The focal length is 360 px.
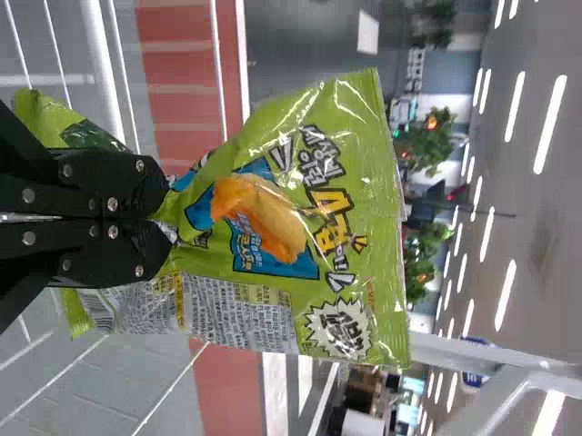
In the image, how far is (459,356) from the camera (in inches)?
9.60

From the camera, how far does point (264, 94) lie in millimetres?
2739
